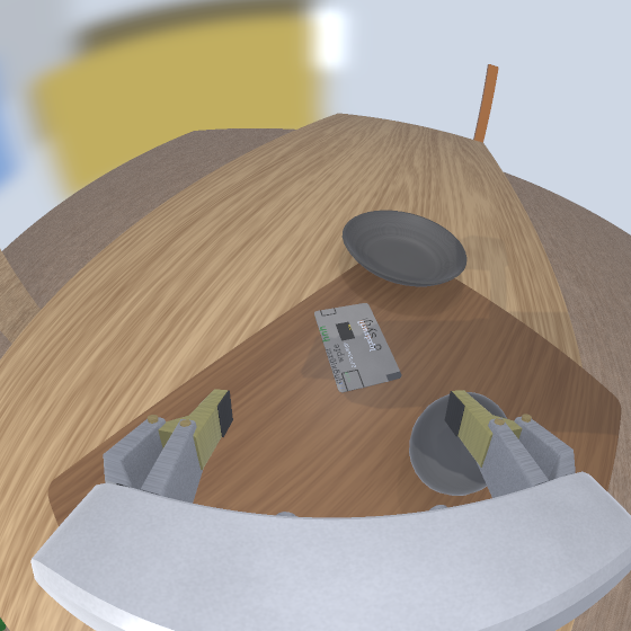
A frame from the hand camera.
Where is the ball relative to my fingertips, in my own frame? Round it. 0.06 m to the right / 0.02 m down / 0.01 m back.
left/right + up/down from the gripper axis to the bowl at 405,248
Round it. 0.09 m to the right / 0.09 m up.
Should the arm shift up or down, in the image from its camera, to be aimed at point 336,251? Up.
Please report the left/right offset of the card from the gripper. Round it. 0.02 m to the right.
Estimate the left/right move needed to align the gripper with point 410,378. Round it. 0.06 m to the right.
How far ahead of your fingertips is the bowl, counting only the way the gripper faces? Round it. 0.23 m.
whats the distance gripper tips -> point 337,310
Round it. 0.15 m.
